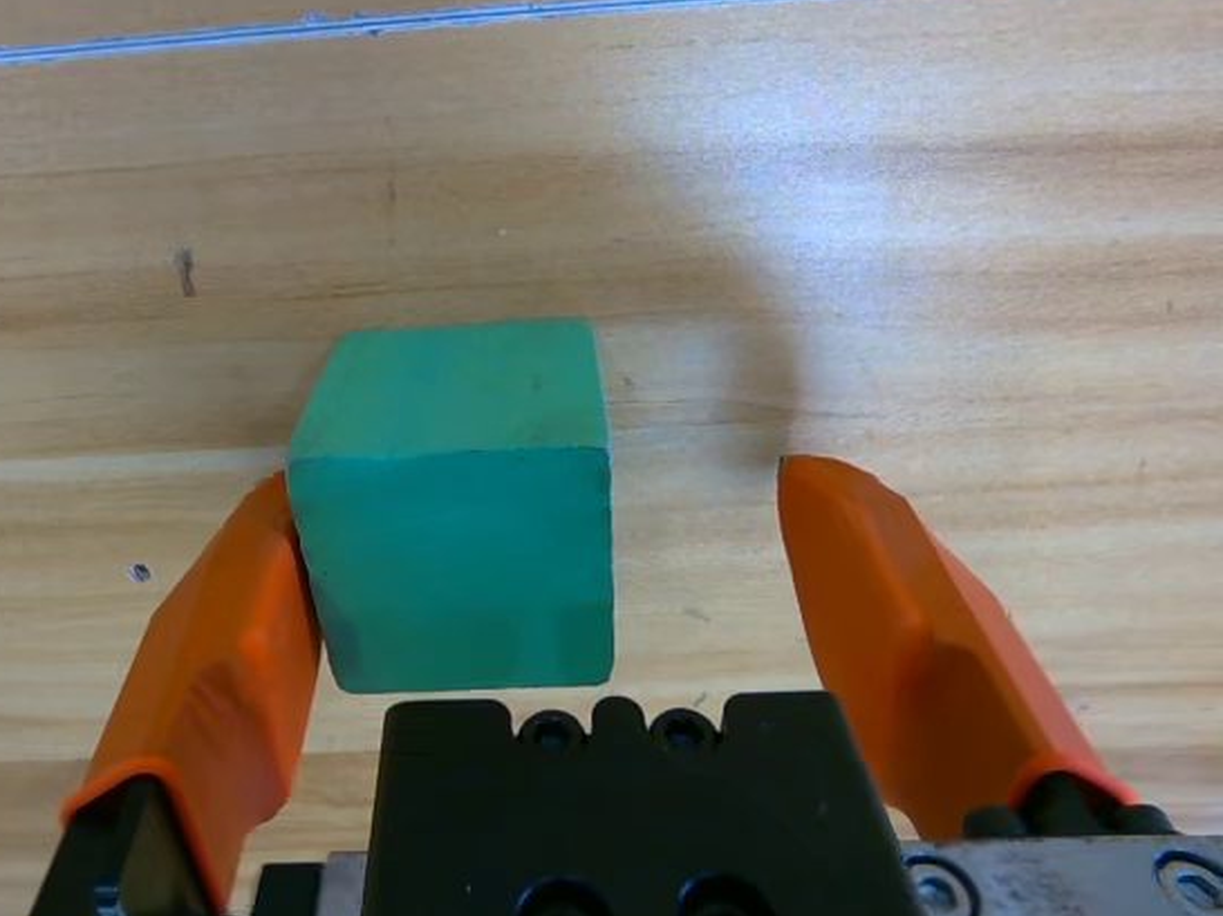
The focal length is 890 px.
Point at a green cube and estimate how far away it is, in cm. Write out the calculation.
Position in the image: (449, 462)
Endpoints: (293, 516), (611, 500)
Span in pixels = √((611 − 293)² + (516 − 500)²) = 318 px
Actual span ≈ 4.0 cm
Distance from the camera = focal length × actual span ÷ span in pixels = 890 × 4.0 ÷ 318 = 11.2 cm
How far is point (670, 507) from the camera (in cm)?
15.8
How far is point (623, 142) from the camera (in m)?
0.126
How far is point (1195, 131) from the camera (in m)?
0.124
